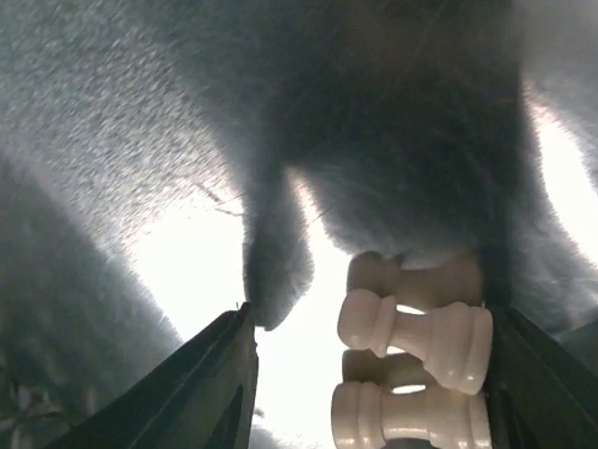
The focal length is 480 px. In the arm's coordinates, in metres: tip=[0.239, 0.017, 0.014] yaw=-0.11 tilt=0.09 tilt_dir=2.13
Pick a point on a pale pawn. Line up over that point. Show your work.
Pale pawn: at (450, 336)
Going straight down, the gripper lands at: (370, 332)
Offset right in the image: about 0.016 m
Offset up in the image: about 0.005 m
Image right, in the arm's axes = (cos(yaw), sin(yaw)) = (cos(-0.11), sin(-0.11)) = (0.994, -0.110)
Image up, in the arm's axes = (-sin(yaw), cos(yaw)) = (0.110, 0.994)
Move = offset right * image right + offset up * image up = 0.016 * (0.994, -0.110) + 0.005 * (0.110, 0.994) = (0.016, 0.003) m
Goal = tip + move = (0.239, 0.017) + (0.016, 0.003) = (0.255, 0.020) m
Distance to move = sqrt(0.016^2 + 0.003^2) = 0.016 m
Already lined up (within 0.02 m)? 0.016 < 0.02, so yes
